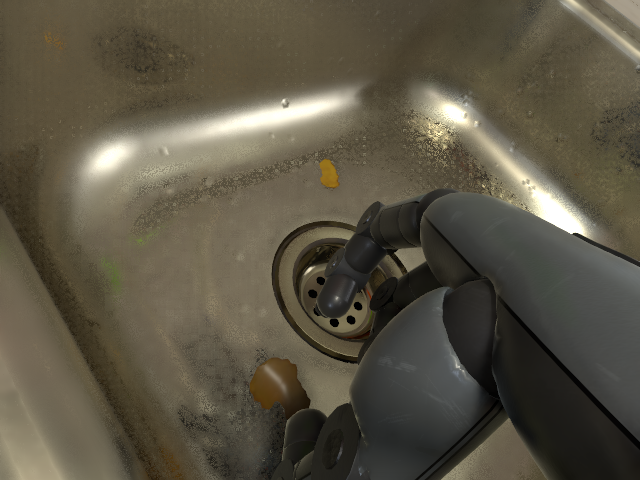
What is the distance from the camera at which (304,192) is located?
11.11 inches

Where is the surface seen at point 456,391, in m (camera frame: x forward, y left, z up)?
(0.080, -0.026, -0.029)

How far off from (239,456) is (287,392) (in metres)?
0.035

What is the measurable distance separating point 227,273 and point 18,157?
0.346 feet

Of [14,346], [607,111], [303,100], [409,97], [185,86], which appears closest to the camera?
[14,346]

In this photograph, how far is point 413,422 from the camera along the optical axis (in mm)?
84

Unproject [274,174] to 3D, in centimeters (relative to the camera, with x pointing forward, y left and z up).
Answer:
(27.9, 3.1, 4.4)

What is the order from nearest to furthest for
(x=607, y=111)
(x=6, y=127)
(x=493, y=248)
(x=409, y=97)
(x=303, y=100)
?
(x=493, y=248), (x=6, y=127), (x=303, y=100), (x=607, y=111), (x=409, y=97)

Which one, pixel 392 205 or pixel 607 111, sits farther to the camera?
pixel 607 111

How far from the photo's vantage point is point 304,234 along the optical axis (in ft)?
0.869

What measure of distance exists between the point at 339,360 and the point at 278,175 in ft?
0.418

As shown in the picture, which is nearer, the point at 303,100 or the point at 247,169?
the point at 247,169

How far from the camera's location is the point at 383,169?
330mm

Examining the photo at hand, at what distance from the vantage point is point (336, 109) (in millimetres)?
331

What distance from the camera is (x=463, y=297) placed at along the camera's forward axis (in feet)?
0.279

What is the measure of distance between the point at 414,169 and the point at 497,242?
0.265 m

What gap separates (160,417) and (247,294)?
75 millimetres

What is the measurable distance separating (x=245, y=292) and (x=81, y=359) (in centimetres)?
16.2

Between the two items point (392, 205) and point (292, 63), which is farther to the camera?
point (292, 63)

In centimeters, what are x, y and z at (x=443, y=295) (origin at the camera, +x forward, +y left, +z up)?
(8.9, -2.7, -1.2)

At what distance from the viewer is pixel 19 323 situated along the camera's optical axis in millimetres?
56

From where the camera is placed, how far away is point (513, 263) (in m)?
0.081

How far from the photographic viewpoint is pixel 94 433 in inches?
2.09
